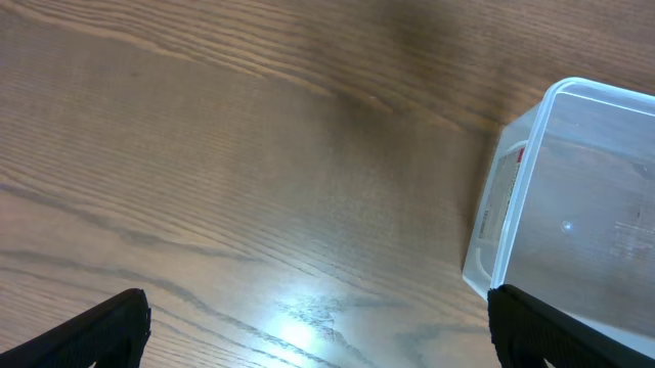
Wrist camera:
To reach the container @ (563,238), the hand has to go right.
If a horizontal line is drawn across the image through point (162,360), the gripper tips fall above it.
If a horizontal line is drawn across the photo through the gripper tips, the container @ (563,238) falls above it.
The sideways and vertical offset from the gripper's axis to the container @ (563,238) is 0.228 meters right and 0.116 meters down.
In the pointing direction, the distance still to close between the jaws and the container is 0.196 meters.
